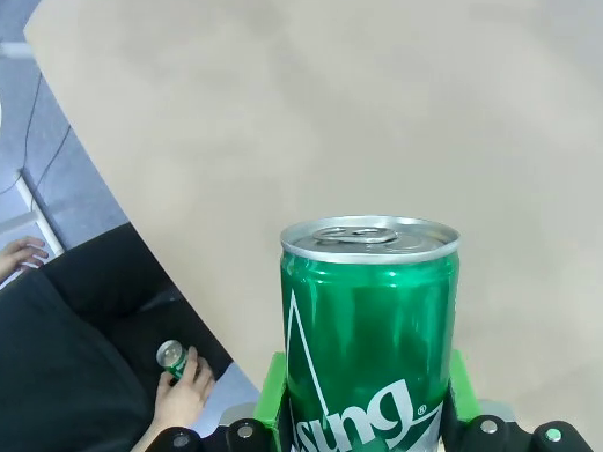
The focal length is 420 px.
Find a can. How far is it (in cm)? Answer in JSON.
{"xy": [368, 282], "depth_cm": 10.0}
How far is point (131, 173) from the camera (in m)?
0.463
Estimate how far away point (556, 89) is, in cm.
34.2
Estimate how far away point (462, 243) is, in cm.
41.1
